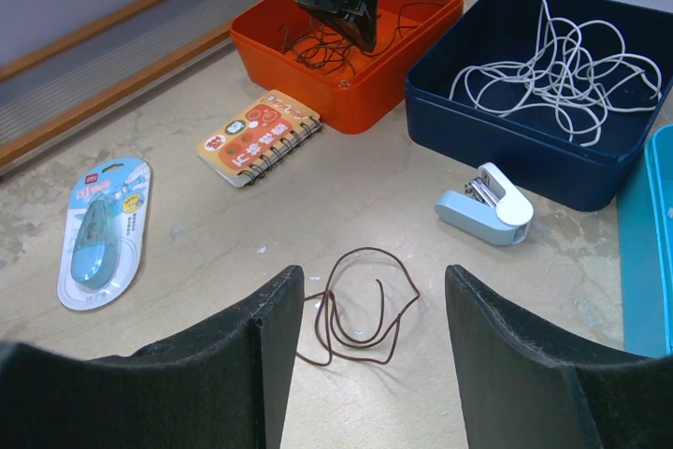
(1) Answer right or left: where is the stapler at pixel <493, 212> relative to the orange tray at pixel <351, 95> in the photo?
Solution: right
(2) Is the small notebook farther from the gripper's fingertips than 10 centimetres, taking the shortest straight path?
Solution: yep
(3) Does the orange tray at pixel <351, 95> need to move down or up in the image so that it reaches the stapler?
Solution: down
